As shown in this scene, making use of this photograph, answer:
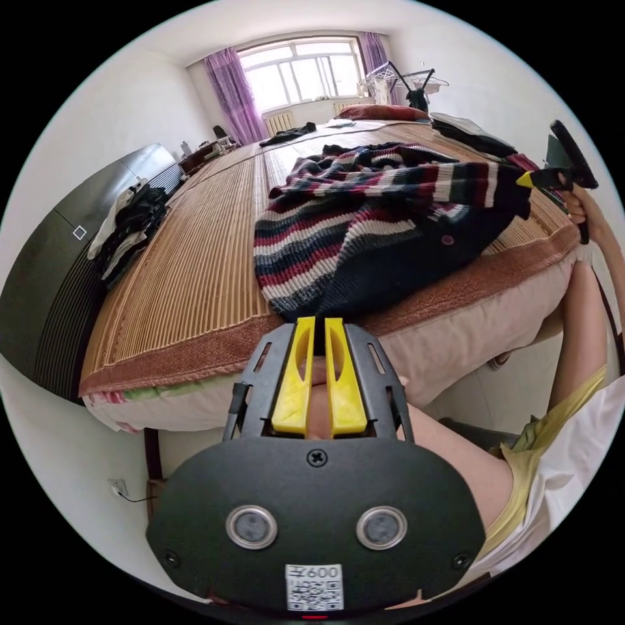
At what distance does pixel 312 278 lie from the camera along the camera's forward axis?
10.63 inches

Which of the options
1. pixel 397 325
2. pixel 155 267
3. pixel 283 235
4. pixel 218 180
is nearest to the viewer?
pixel 397 325

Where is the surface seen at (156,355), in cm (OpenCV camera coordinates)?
(-32.6, 7.7, 29.0)

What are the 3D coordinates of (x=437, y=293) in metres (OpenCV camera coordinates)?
(0.185, -0.037, 0.240)

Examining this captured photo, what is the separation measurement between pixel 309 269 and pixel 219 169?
1442 mm

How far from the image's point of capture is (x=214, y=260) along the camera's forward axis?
393mm

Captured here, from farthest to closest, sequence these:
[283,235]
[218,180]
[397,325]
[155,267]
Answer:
[218,180] > [155,267] > [283,235] > [397,325]

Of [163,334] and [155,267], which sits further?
[155,267]

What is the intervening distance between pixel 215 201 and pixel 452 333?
90.5 cm

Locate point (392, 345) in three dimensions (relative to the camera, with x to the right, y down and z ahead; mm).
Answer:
(106, 37, 237)

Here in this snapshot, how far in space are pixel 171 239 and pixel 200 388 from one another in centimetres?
63.4

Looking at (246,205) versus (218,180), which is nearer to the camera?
(246,205)

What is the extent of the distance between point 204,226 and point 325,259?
509mm

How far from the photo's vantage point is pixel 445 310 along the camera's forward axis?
23.2 cm

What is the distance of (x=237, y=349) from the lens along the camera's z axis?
26.1cm

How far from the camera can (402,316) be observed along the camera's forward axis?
240 mm

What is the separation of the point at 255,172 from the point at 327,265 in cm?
81.3

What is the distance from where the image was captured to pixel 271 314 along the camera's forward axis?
0.902ft

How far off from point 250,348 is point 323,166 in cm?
62.5

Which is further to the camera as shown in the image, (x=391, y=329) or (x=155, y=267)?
(x=155, y=267)

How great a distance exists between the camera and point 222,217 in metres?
0.510

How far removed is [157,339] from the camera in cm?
31.3

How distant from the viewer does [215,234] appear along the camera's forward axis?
460mm
